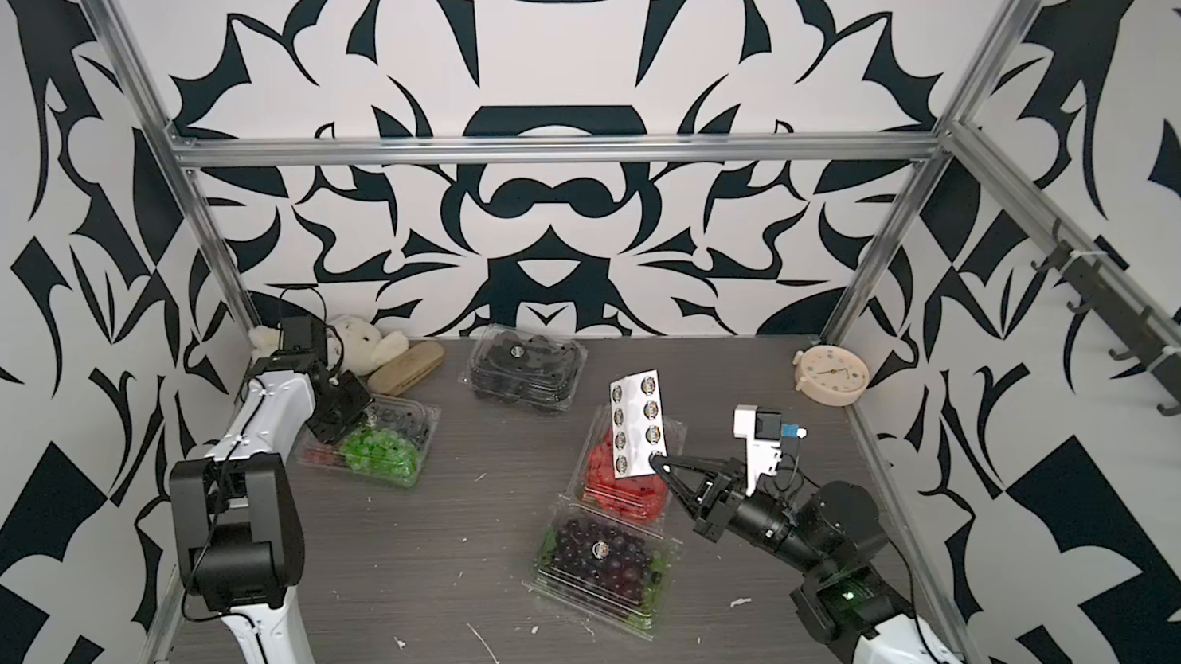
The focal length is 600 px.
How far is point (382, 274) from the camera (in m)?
1.150
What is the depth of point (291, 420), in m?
0.649
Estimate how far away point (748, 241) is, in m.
1.113
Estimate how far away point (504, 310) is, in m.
1.229
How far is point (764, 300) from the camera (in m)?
1.205
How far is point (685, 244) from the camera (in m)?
1.104
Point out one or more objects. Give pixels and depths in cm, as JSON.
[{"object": "purple grape clamshell box", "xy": [618, 572], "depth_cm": 84.2}, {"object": "beige alarm clock", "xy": [826, 375], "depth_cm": 113.9}, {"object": "empty stacked clamshell boxes", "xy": [510, 360], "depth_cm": 109.0}]
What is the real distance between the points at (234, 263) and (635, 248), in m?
0.745
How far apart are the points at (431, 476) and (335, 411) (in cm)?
24.1
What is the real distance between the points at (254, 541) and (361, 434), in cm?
47.0
